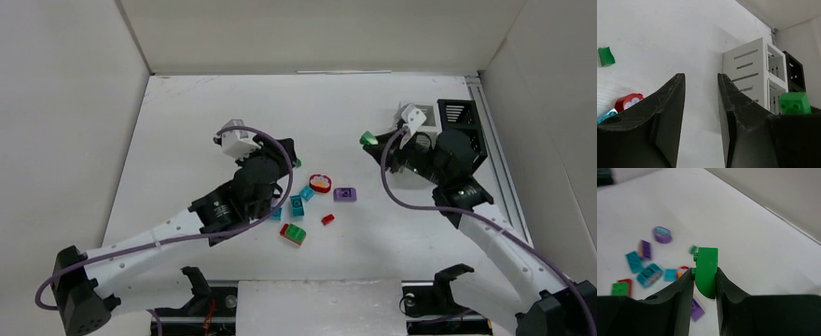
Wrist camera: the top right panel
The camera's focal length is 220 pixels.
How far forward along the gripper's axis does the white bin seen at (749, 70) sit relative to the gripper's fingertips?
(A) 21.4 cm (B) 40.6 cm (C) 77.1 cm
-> (A) 21.4 cm
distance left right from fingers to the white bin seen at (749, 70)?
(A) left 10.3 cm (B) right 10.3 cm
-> (B) right 10.3 cm
